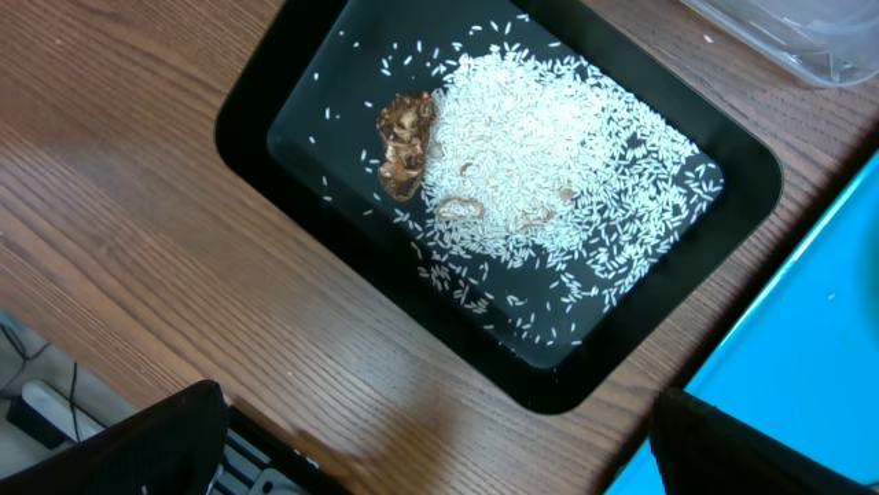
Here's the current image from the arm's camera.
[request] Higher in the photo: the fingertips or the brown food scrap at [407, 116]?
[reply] The brown food scrap at [407, 116].
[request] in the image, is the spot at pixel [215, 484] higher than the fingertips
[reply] No.
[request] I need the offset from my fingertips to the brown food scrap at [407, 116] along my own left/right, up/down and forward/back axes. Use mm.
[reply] 19 mm left, 28 mm up, 189 mm forward.
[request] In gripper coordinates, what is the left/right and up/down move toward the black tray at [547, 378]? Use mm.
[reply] 69 mm right, 129 mm down.
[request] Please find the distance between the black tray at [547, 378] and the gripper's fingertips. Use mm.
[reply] 210 mm.
